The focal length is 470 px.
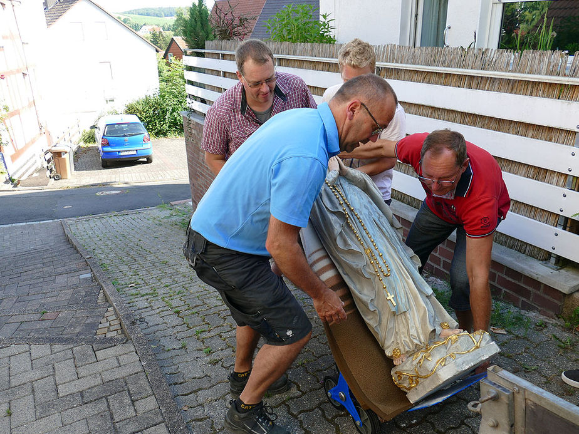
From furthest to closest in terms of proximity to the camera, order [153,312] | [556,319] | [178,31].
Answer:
[178,31] > [153,312] > [556,319]

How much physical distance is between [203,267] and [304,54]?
172 inches

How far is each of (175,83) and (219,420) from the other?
110 ft

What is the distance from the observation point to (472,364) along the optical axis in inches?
90.8

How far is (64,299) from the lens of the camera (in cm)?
564

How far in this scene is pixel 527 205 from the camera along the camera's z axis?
12.8 feet

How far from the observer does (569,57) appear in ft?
11.3

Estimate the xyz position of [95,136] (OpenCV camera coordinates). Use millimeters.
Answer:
(-11826, -4929, 28891)

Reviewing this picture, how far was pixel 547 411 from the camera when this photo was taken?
1.38m

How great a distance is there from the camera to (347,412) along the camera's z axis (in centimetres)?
302

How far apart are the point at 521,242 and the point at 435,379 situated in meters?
2.15

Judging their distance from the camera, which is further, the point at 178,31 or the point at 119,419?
the point at 178,31

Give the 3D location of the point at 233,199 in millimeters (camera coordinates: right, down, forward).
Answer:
(-286, -90, 2418)

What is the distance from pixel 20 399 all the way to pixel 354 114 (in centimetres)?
308

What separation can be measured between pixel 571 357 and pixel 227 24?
24.0 feet

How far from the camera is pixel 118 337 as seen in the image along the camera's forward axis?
4.23m

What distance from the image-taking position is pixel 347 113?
2.27m

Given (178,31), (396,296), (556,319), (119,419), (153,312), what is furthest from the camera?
(178,31)

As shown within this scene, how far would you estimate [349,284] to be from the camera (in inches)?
105

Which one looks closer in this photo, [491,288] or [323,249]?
[323,249]

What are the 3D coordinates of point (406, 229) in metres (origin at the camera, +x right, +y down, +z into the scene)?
(1.25, 0.13, 5.07)

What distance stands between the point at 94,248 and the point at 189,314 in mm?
4662

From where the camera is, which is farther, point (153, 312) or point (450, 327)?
point (153, 312)
